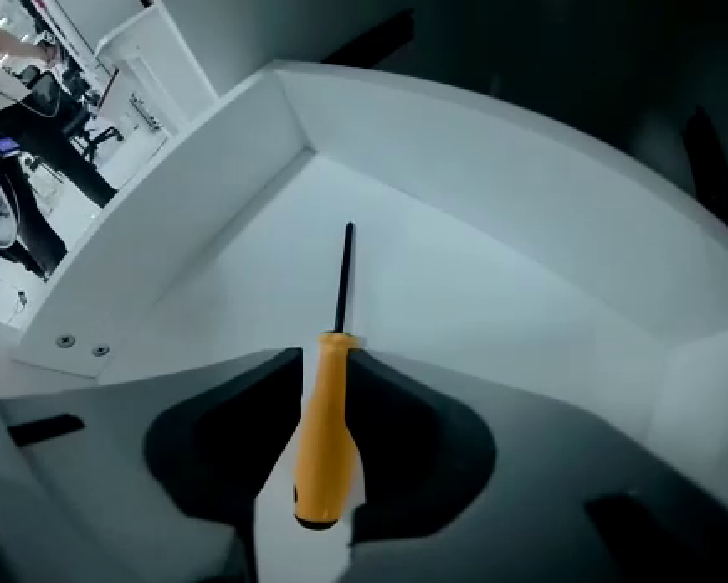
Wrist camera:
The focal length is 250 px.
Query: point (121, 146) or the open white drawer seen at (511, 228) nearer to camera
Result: the open white drawer seen at (511, 228)
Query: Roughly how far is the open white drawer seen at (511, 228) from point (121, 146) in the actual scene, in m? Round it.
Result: about 2.79 m
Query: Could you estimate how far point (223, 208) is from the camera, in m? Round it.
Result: about 0.17 m
